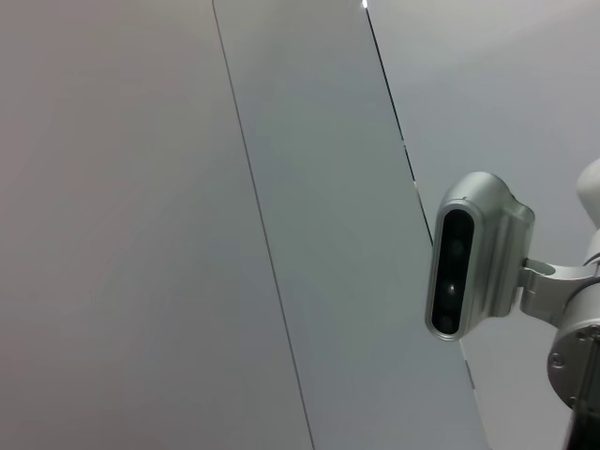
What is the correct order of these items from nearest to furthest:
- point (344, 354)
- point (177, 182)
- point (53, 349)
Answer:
1. point (53, 349)
2. point (177, 182)
3. point (344, 354)

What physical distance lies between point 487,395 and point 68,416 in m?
0.664

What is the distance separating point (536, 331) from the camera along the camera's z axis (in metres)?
0.838

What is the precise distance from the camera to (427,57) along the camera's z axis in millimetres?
920

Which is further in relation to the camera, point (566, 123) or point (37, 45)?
point (566, 123)

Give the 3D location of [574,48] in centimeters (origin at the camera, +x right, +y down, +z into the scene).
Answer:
(38.2, -24.4, 78.6)

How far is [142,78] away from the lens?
56.9cm

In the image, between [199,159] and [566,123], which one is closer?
[199,159]

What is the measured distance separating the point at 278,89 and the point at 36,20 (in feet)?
1.046

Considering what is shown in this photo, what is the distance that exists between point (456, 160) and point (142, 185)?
54.1 cm

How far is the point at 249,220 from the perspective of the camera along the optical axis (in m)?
0.625

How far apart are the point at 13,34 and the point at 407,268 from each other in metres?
0.590

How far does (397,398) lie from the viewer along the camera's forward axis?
2.410 ft

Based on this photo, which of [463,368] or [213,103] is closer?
[213,103]

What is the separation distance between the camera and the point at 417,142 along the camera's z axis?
3.066 ft

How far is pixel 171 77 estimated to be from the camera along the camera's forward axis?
600mm

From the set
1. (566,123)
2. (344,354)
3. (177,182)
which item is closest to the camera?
(177,182)

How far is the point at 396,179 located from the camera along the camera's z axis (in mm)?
901

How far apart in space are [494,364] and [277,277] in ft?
1.425

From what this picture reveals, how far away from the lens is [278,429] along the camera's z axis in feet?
1.862

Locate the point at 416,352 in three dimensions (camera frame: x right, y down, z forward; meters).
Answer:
(0.172, 0.176, 0.802)

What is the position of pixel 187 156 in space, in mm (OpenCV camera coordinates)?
(-108, -73, 584)

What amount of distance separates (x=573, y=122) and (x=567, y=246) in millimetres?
171
